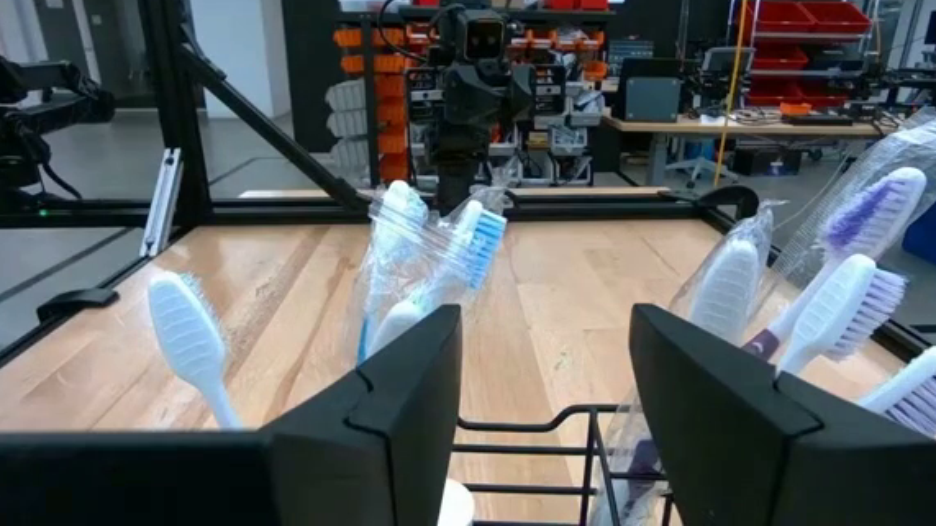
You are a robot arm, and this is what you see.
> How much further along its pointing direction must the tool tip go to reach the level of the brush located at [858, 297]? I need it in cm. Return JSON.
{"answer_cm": 3.2}
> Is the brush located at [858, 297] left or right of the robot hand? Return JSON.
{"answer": "right"}
